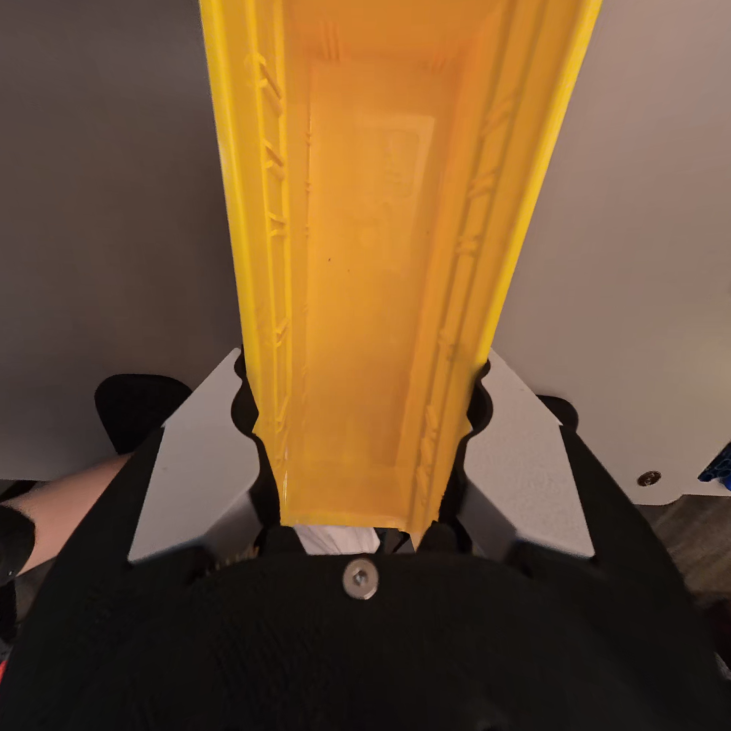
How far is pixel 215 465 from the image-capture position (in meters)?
0.074

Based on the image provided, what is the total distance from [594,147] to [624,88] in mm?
41

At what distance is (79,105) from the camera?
10.00 inches

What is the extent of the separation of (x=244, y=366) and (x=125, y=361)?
35.3cm

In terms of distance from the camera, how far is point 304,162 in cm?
15.8

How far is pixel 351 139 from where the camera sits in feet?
0.529

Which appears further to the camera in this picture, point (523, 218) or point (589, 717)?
point (523, 218)

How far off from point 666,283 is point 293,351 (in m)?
0.411

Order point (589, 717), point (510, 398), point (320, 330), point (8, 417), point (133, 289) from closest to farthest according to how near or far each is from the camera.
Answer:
1. point (589, 717)
2. point (510, 398)
3. point (320, 330)
4. point (133, 289)
5. point (8, 417)

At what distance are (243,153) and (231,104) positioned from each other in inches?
0.47

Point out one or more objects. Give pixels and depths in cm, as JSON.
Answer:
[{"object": "pale bench", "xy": [633, 198], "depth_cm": 29.3}]

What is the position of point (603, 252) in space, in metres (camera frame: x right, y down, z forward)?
(0.247, -0.117, 0.318)

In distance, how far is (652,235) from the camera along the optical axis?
31.0 centimetres

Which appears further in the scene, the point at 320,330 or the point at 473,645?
the point at 320,330

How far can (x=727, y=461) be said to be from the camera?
0.501m

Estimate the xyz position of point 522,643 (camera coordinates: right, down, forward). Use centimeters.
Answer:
(2.2, 3.9, 4.3)

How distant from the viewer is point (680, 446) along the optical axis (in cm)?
45.9

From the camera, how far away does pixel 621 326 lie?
360mm
